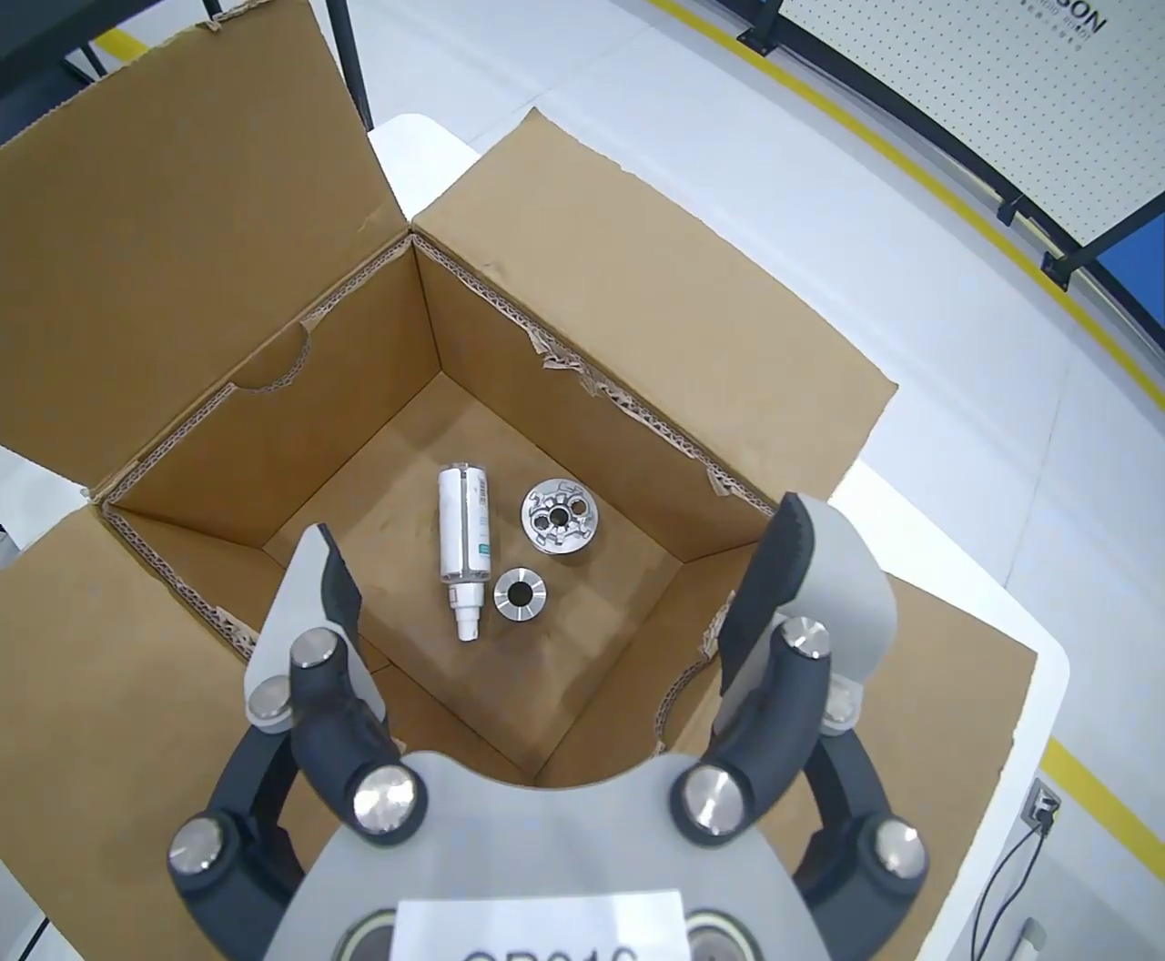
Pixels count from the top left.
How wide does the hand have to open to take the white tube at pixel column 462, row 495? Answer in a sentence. Width-wise, the white tube at pixel column 462, row 495 comes in at 0.037 meters.
